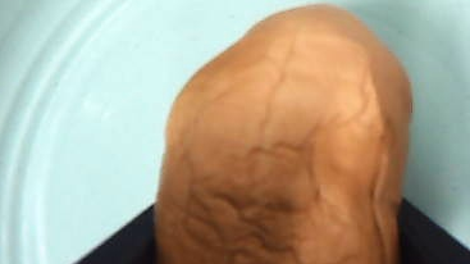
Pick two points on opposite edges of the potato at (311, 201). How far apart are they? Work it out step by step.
True size ≈ 4.0 cm
Opposite edges: (159, 191), (397, 208)
Size in pixels = sqrt((397 - 159)^2 + (208 - 191)^2) = 239 px
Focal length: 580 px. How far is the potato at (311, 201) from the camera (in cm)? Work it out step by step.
Depth = focal length * true size / size in pixels = 580 * 4.0 / 239 = 9.7 cm
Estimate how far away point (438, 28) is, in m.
0.147
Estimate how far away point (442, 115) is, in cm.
14.5
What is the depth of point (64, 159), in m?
0.169
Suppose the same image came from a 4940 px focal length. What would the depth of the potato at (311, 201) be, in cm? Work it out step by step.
Depth = focal length * true size / size in pixels = 4940 * 4.0 / 239 = 82.7 cm
